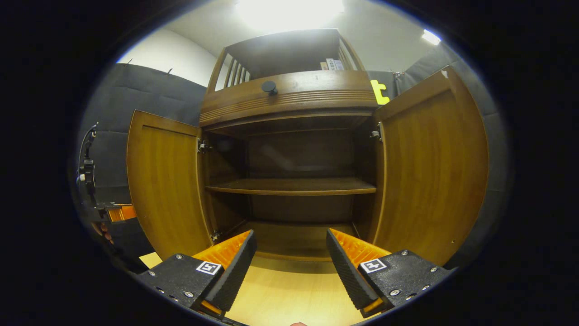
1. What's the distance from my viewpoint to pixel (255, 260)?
49.2 cm
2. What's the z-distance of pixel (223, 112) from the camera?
38.2 cm
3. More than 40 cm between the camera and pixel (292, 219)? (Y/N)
Y
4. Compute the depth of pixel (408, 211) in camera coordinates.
19.1 cm
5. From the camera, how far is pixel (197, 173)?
42.3 cm
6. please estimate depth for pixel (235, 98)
37.7 cm
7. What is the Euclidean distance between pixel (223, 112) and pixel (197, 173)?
24.4 cm
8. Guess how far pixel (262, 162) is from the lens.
78.0 cm
